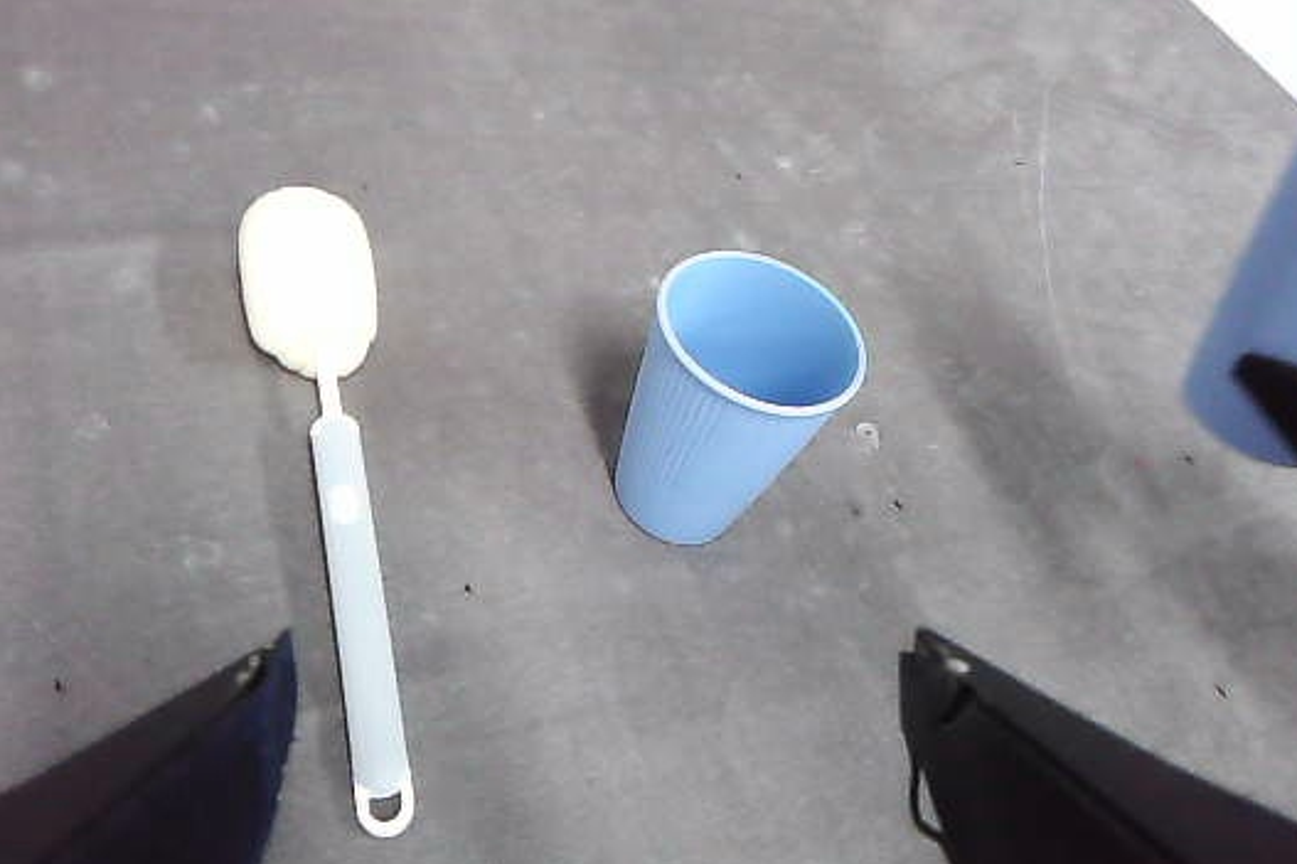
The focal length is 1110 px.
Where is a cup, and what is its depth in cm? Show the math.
Location: (756, 353)
Opposite edges: (616, 487), (812, 279)
Apparent span = sqrt((812 - 616)**2 + (487 - 279)**2) = 286 px
Physical span ~ 11.8 cm
Distance = focal length * physical span / apparent span = 1110 * 11.8 / 286 = 45.8 cm
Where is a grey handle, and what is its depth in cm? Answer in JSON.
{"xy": [372, 705], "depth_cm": 38.8}
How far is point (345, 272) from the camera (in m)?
0.463
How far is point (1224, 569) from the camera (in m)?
0.560
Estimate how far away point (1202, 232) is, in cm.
75.7
